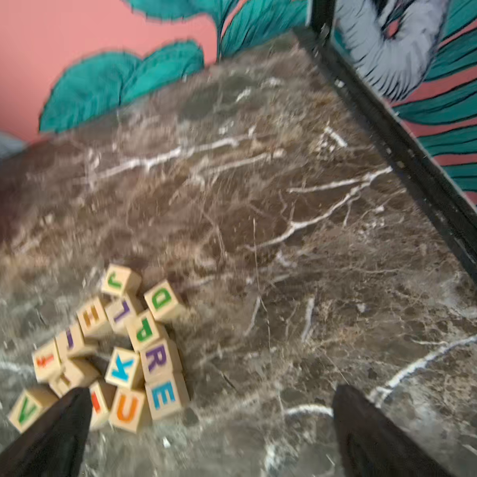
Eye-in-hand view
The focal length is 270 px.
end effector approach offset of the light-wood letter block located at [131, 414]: 0.092 meters.
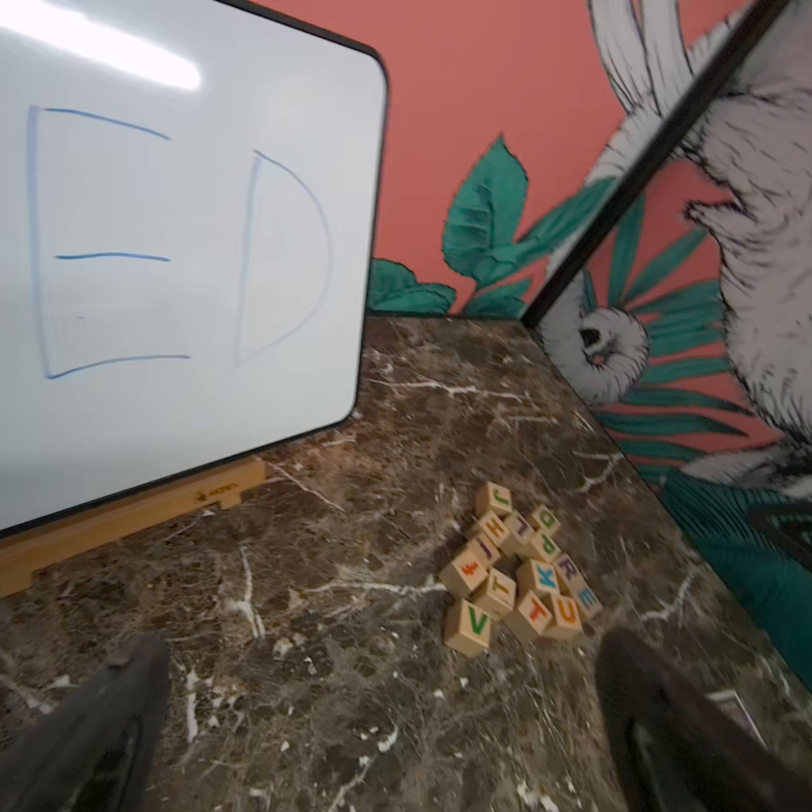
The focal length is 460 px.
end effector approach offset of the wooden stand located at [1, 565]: 0.135 meters.
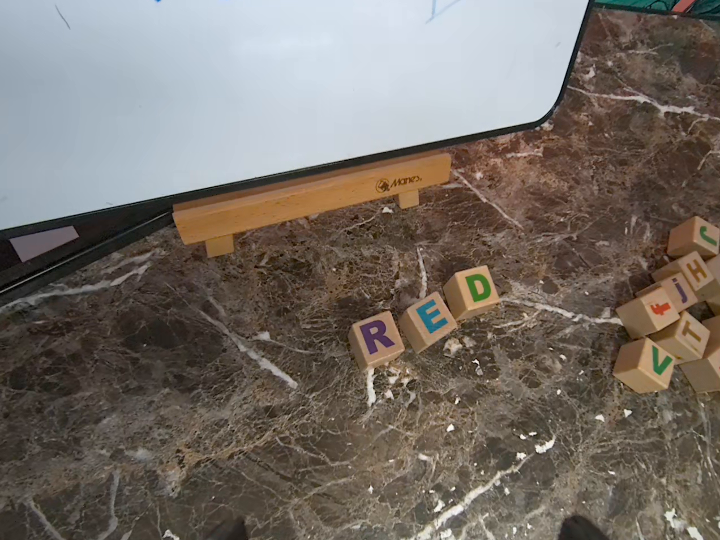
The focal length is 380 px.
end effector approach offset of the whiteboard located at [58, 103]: 0.145 meters.
